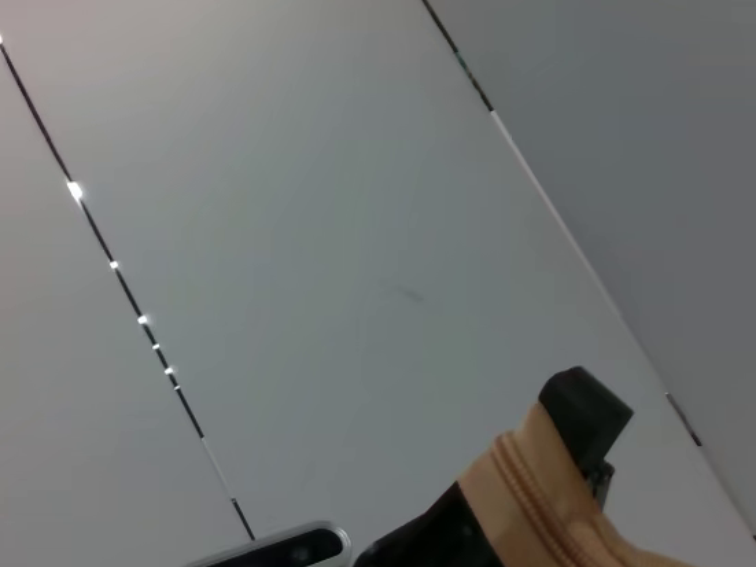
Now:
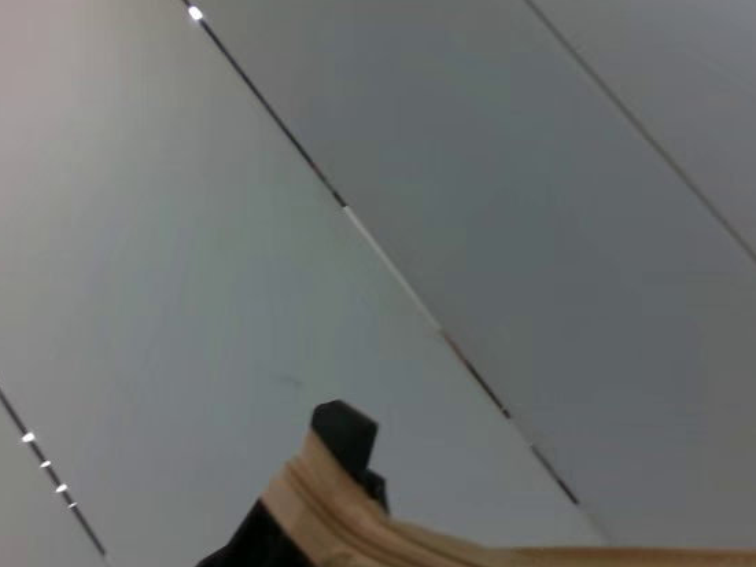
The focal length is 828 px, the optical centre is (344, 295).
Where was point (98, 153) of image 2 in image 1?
[233, 35]
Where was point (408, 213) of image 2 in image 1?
[561, 126]
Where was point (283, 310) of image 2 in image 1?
[410, 222]
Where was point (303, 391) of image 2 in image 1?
[424, 309]
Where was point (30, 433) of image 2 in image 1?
[144, 316]
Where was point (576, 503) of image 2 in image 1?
[709, 461]
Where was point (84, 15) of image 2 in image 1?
out of view
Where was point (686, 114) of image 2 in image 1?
out of view
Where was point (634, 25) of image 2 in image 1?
out of view
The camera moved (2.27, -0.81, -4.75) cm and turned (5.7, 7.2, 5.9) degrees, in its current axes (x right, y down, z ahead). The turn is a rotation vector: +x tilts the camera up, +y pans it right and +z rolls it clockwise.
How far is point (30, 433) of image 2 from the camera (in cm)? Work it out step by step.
In image 1: (144, 316)
Lens distortion: small
Corrected for the turn = (144, 316) rotated by (-5.7, -7.2, -5.9) degrees = (35, 428)
Shift in x = 35 − 30 = 5 px, too small to triangulate
Depth by eye ≈ 77.2 cm
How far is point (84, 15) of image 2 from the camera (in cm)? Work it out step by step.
In image 1: out of view, so can't triangulate
Depth by eye ≈ 91.7 cm
